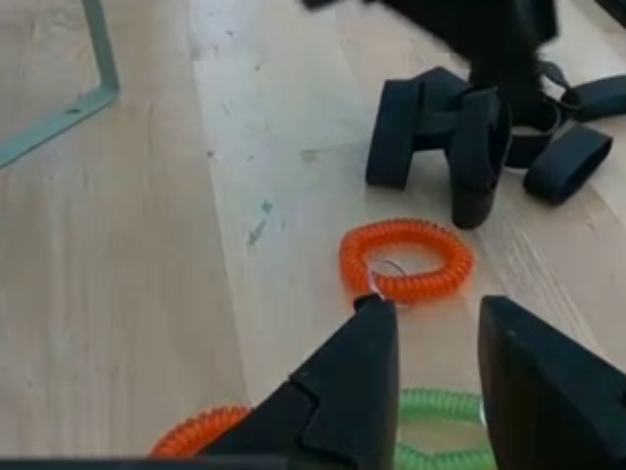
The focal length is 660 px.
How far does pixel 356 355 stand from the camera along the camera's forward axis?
0.081m

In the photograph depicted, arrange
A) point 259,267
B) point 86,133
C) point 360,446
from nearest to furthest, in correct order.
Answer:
point 360,446 → point 259,267 → point 86,133

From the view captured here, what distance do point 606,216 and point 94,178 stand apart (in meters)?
0.248

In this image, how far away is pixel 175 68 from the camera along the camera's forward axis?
1.294ft

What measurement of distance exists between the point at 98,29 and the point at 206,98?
0.065 metres

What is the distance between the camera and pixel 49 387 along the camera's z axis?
244 mm

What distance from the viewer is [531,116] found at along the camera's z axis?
35.4 centimetres

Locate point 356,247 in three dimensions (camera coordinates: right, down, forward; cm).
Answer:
(2.0, 0.5, 28.6)

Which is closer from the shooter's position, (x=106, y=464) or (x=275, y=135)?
(x=106, y=464)

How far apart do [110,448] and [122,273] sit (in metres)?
0.078

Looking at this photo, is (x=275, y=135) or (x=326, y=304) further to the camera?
(x=275, y=135)

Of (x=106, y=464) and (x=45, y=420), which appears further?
(x=45, y=420)

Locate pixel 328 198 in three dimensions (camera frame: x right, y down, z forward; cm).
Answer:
(0.8, -1.8, 31.5)

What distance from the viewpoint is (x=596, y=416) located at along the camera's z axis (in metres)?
0.064

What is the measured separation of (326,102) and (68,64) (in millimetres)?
155

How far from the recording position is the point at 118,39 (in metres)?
0.416

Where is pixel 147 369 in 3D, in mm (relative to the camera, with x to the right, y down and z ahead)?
(-60, 49, 249)

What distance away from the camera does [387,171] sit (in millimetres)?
313

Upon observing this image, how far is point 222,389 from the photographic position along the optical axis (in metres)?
0.243

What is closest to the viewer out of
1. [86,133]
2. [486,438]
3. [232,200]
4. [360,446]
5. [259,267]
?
[360,446]

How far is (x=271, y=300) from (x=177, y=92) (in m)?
0.161

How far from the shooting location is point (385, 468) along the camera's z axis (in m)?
0.080

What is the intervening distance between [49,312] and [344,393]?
22.3 cm
